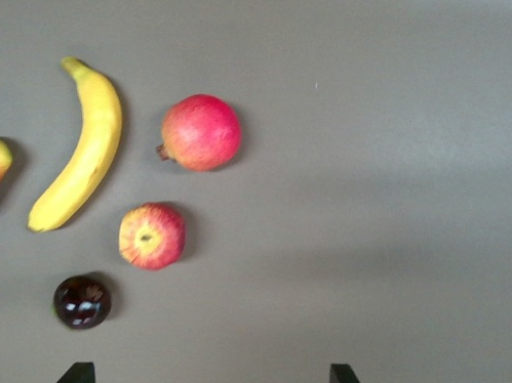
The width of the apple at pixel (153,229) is 6.4 centimetres.
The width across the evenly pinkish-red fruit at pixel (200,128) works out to 7.7 centimetres.
